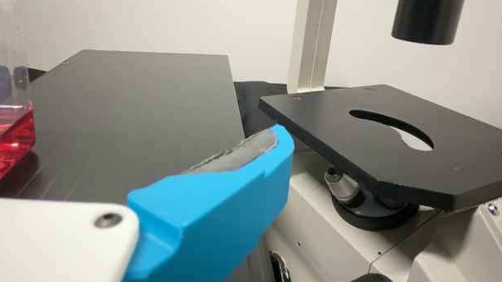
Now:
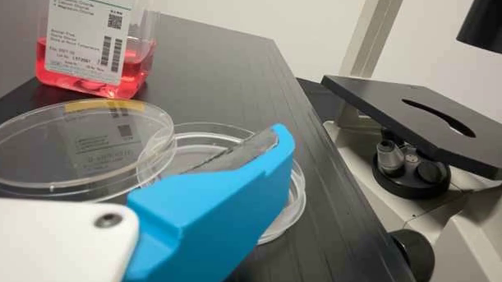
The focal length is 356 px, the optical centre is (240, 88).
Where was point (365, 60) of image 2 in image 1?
[311, 66]
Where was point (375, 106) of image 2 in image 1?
[310, 131]
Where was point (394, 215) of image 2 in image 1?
[357, 256]
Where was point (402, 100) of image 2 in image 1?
[350, 113]
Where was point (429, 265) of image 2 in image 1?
out of view
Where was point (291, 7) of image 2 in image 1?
[253, 12]
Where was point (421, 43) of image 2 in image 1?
hidden
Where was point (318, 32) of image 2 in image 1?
[287, 32]
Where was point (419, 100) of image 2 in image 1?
[371, 108]
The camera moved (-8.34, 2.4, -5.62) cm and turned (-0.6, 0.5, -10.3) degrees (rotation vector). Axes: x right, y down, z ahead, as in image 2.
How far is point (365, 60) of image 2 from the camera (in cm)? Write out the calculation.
Match in image 1: (311, 66)
Lens distortion: small
Without the rotation = (311, 66) rotated by (0.6, -0.5, 10.3) degrees = (311, 75)
Shift in x = 311 − 365 = -54 px
Pixels from centre = 311 − 240 = 71 px
Depth = (focal length × move right − pixels from centre × move ahead) ÷ shift = (356 × (-8.34) − 71 × (-5.62)) ÷ (-54) = (-2969.04 − (-399.02)) ÷ (-54) = -2570.02 ÷ (-54) = 47.6 cm
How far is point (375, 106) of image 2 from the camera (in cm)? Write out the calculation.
Match in image 1: (310, 131)
Lens distortion: small
Without the rotation = (310, 131) rotated by (0.6, -0.5, 10.3) degrees = (298, 139)
Shift in x = 298 − 375 = -77 px
Pixels from centre = 298 − 240 = 58 px
Depth = (focal length × move right − pixels from centre × move ahead) ÷ shift = (356 × (-8.34) − 58 × (-5.62)) ÷ (-77) = (-2969.04 − (-325.96)) ÷ (-77) = -2643.08 ÷ (-77) = 34.3 cm
